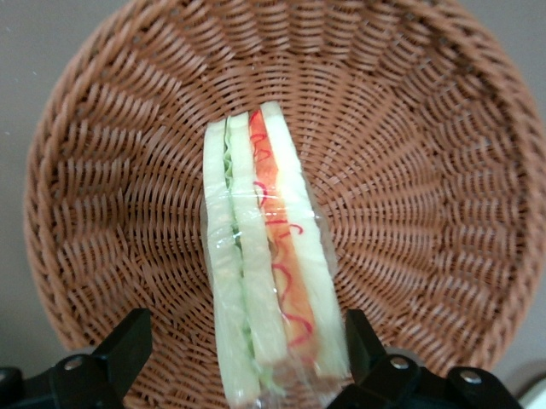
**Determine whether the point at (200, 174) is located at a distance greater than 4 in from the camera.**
yep

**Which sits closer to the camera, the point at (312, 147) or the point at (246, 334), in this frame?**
the point at (246, 334)

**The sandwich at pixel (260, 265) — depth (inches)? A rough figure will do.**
about 5 in

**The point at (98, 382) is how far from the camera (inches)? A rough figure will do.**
about 4 in

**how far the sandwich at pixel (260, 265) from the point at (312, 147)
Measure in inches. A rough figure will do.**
about 4 in

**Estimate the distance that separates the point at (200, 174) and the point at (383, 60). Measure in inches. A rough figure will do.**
about 5 in

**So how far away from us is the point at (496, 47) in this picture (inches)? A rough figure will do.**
about 7 in

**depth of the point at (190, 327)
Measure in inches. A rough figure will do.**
about 9 in

